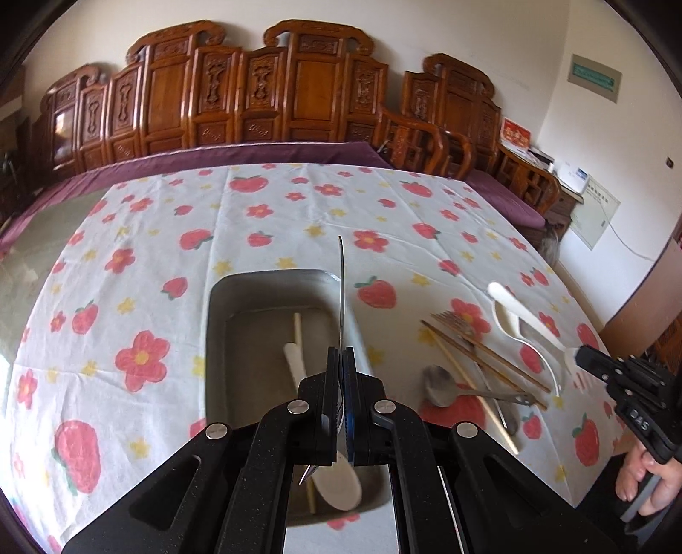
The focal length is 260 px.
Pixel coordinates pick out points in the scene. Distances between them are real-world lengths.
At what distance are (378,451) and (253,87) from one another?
4.289ft

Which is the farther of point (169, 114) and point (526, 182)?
point (526, 182)

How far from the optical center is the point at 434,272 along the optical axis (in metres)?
0.368

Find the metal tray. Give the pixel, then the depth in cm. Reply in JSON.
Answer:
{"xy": [213, 340], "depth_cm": 19.9}

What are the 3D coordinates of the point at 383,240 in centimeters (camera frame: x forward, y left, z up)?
(40.1, -6.7, 7.7)

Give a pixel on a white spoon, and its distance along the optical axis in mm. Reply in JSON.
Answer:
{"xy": [294, 365], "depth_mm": 225}

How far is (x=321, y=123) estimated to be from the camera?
41.16 inches

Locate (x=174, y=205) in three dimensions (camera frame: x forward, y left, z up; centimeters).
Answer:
(39.2, 30.3, 15.5)

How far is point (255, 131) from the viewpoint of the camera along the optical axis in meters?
0.992

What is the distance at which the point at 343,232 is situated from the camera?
39.7 centimetres

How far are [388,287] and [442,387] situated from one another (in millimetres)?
145

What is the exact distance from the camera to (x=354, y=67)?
0.903 m

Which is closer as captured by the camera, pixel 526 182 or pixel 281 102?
pixel 281 102

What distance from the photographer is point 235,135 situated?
0.972 m

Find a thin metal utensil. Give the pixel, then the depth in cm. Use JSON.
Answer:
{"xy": [341, 294], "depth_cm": 23.2}

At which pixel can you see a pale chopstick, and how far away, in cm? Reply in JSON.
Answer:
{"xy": [296, 330], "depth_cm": 25.5}

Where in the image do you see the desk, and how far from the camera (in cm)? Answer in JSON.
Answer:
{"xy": [255, 230], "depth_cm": 36.9}

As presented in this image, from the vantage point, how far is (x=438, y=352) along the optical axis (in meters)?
0.273

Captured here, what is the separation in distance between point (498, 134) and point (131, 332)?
191.6cm

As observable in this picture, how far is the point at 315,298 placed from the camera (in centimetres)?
27.2

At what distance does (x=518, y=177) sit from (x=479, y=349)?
1.396m

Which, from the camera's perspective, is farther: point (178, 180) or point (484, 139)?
point (484, 139)
